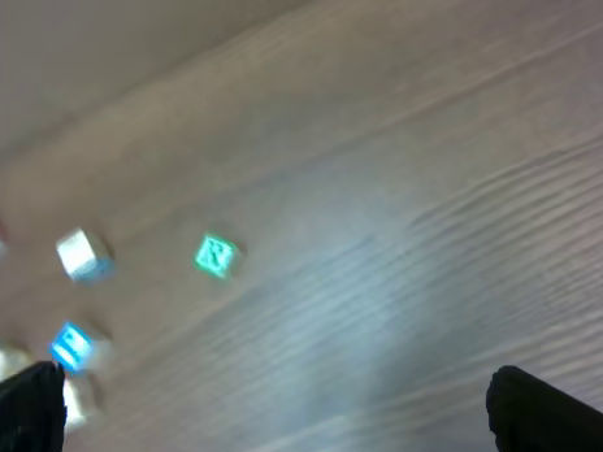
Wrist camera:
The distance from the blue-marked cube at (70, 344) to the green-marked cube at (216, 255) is 0.143 meters.
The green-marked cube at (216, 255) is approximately 0.032 meters in width.
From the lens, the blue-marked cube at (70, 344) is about 0.347 meters away.
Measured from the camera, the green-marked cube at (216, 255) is 0.345 meters away.
